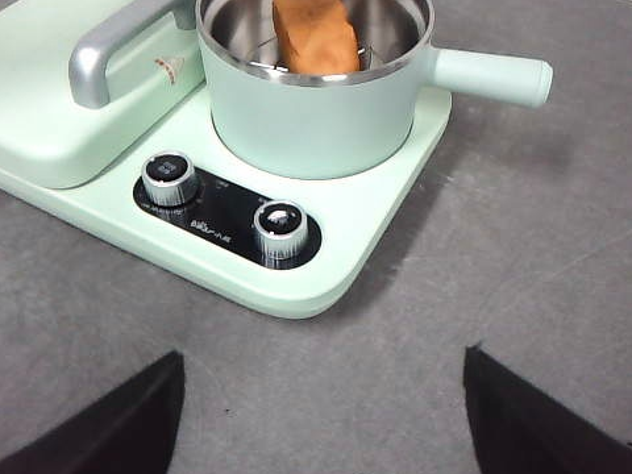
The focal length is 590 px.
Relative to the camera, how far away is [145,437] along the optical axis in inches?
4.04

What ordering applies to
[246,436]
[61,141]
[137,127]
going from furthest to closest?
[137,127] → [61,141] → [246,436]

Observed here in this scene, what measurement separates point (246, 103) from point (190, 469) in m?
0.22

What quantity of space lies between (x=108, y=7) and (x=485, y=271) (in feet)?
1.19

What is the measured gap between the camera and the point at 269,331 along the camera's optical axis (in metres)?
0.40

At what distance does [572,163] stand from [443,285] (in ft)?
0.59

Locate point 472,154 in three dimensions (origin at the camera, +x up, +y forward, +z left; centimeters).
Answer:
(7.2, 51.3, -13.5)

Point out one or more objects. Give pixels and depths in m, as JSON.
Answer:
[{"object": "steamer", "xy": [324, 98], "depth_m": 0.353}, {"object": "orange-brown potato", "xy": [314, 30], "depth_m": 0.384}]

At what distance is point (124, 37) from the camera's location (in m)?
0.40

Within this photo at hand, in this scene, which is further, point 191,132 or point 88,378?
point 191,132

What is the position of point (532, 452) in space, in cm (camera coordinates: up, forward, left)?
(-3.2, 8.9, -3.2)

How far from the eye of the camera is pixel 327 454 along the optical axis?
1.142ft

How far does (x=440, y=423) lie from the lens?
1.188 feet

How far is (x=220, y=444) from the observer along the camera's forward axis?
0.35 m

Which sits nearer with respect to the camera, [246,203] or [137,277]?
[246,203]

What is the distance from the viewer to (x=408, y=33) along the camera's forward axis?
0.41 metres

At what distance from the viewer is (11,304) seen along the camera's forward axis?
1.333 feet

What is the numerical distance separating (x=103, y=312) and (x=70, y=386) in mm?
54
